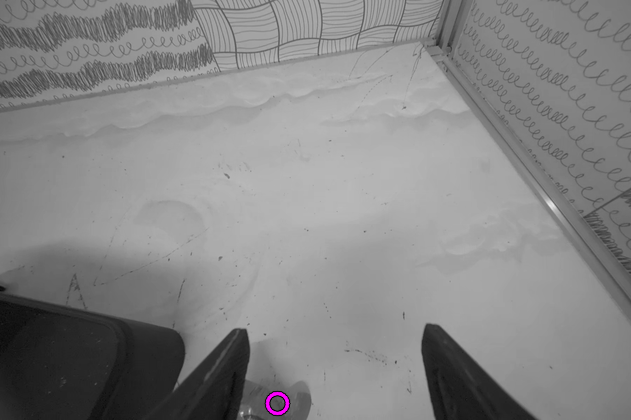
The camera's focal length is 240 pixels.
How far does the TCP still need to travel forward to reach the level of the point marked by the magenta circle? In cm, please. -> 2.3cm
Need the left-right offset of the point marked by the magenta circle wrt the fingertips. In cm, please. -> left: 3.8cm
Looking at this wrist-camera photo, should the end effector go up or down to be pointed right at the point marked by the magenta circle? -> down
